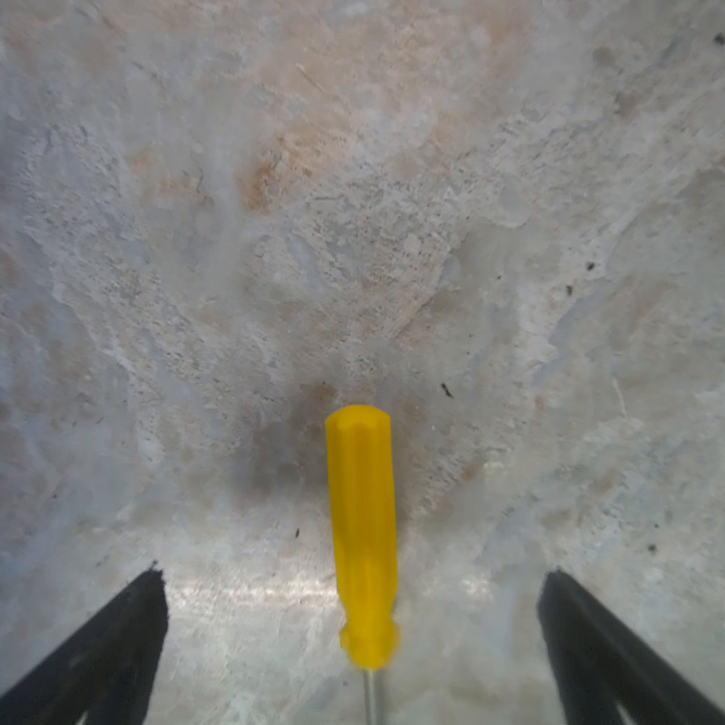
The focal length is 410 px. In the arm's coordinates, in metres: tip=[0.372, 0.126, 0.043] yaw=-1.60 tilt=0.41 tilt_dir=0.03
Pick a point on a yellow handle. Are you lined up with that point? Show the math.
Yellow handle: at (358, 439)
Going straight down, the gripper lands at: (354, 555)
Gap right in the image ≈ 0.000 m
Gap up in the image ≈ 0.030 m
Image right, in the arm's axes = (cos(yaw), sin(yaw)) = (cos(-1.60), sin(-1.60)) = (-0.029, -1.000)
Image up, in the arm's axes = (-sin(yaw), cos(yaw)) = (1.000, -0.029)
Move = gap right × image right + gap up × image up = 0.000 × (-0.029, -1.000) + 0.030 × (1.000, -0.029) = (0.030, -0.001) m
Target = tip + move = (0.372, 0.126) + (0.030, -0.001) = (0.402, 0.125) m
Length of the move = √(0.030² + (-0.001)²) = 0.030 m
Lined up (within 0.02 m)? 0.030 ≥ 0.02, so no
